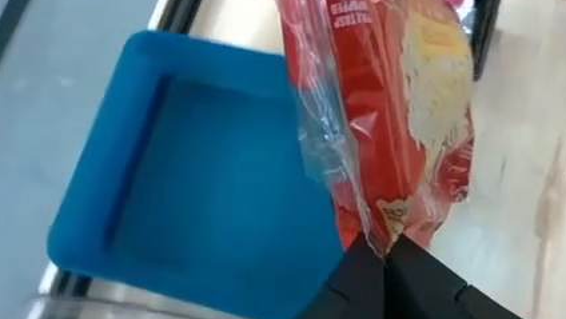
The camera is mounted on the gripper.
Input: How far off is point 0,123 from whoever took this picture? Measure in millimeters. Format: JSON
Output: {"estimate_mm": 1480}
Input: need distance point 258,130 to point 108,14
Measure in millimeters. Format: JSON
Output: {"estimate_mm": 1335}
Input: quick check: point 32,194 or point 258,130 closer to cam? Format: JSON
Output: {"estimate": "point 258,130"}
